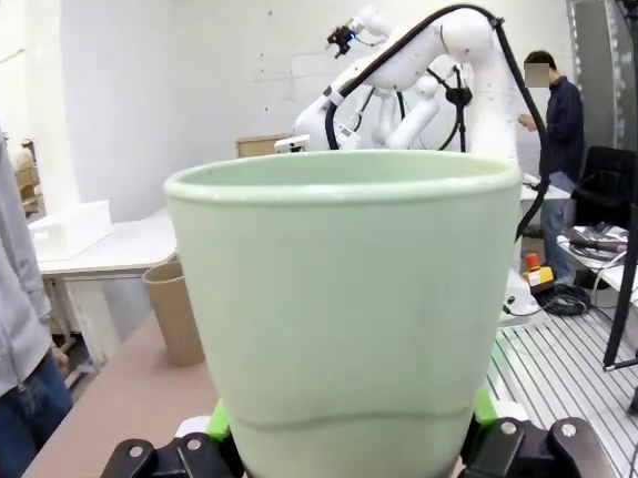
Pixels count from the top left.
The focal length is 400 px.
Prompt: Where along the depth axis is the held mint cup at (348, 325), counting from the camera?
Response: 6.2 centimeters.

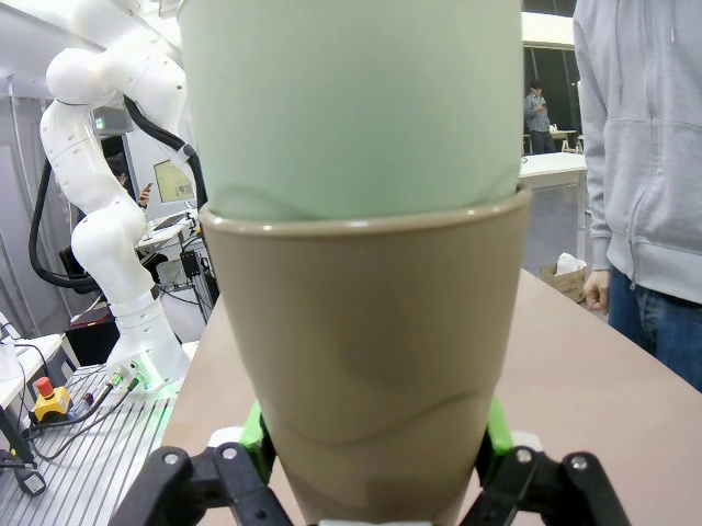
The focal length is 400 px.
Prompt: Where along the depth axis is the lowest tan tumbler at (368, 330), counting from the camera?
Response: 6.8 centimeters.

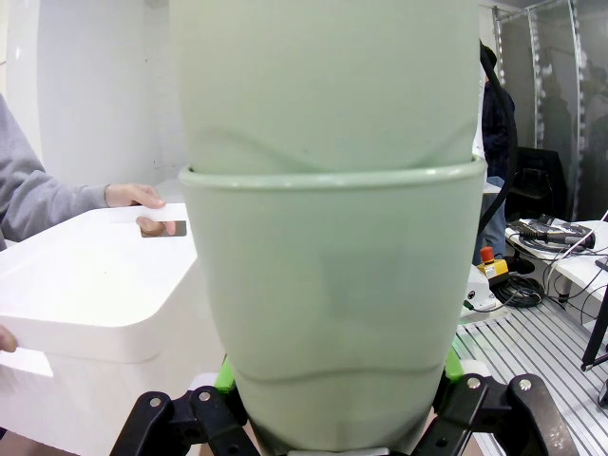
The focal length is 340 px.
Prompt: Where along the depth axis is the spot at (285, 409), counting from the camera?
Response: 8.6 centimeters.

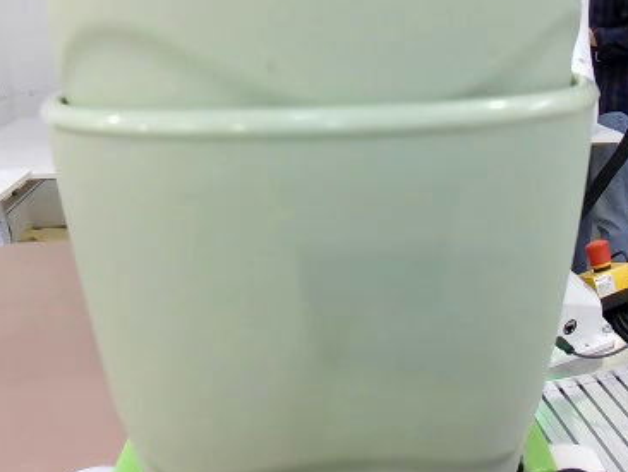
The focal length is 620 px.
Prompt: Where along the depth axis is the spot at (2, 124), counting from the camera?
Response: 300.3 centimeters.

